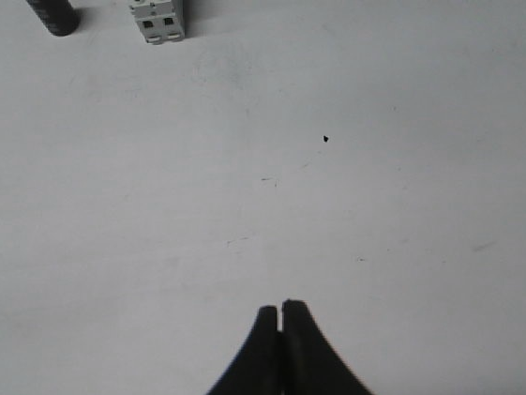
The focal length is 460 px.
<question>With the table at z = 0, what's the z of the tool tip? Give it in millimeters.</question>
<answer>~196 millimetres</answer>
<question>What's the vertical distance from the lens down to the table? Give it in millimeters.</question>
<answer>~315 millimetres</answer>
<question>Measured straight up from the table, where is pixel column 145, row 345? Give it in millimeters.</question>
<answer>~0 millimetres</answer>
